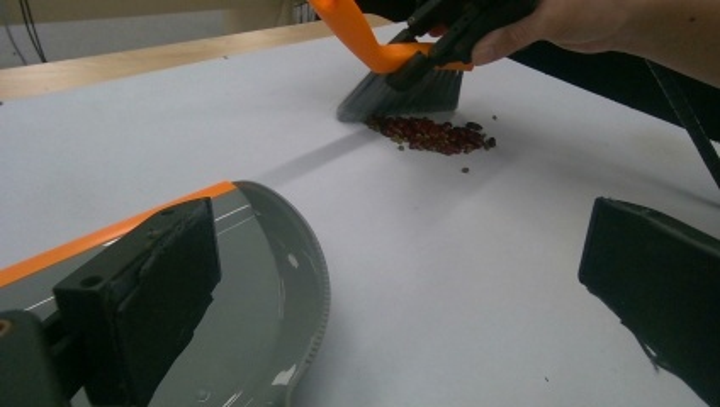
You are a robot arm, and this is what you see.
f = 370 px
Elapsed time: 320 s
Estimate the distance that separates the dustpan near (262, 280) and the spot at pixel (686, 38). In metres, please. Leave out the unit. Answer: 0.362
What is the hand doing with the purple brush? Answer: The brush isn't purple; it's grey and orange.
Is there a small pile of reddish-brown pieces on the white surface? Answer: Yes, there is a small reddish-brown pile on the white surface.
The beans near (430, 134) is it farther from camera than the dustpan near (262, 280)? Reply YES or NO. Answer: YES
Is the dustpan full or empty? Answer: Empty
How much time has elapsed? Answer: 320 s
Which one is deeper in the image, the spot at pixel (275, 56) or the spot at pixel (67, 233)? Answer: spot at pixel (275, 56)
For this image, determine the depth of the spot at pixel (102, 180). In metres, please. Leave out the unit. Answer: 0.240
